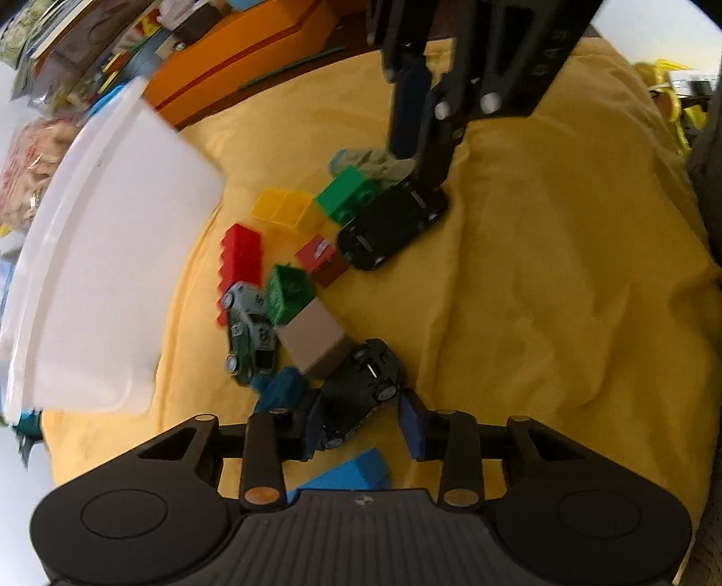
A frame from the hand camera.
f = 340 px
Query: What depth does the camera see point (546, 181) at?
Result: 15.4 centimetres
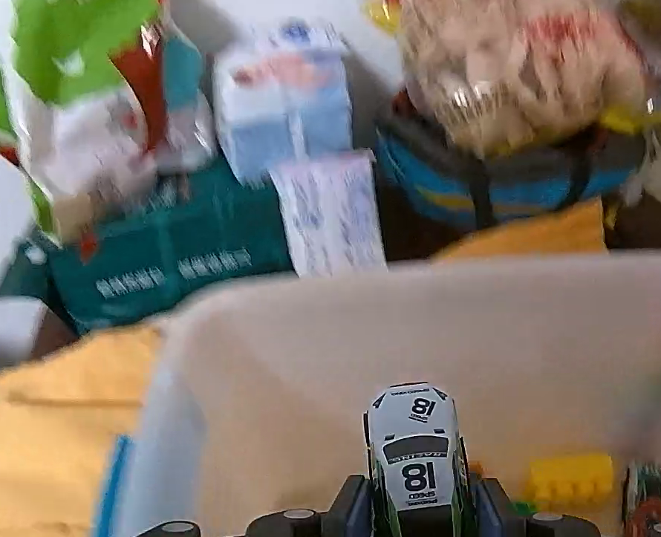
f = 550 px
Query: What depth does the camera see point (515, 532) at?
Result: 9.7 centimetres
